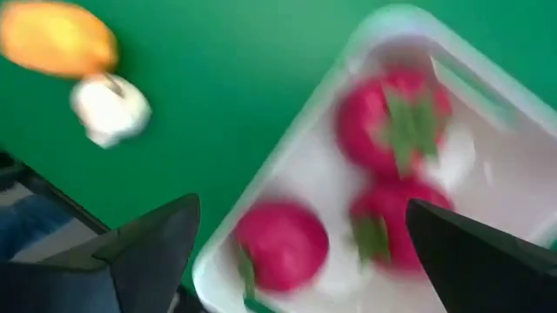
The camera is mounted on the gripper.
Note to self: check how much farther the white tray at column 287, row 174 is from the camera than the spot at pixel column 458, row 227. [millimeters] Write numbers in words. One hundred fifty-four millimetres.
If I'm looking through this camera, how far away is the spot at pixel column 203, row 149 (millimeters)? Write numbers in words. Two hundred thirty-nine millimetres.
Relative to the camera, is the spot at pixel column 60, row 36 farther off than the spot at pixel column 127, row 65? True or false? False.
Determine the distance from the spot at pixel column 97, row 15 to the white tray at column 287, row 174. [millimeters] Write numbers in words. One hundred ninety-nine millimetres.
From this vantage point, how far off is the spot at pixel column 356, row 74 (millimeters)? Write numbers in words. Two hundred sixteen millimetres.
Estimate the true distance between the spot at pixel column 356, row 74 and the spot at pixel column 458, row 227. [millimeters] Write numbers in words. One hundred sixty millimetres.
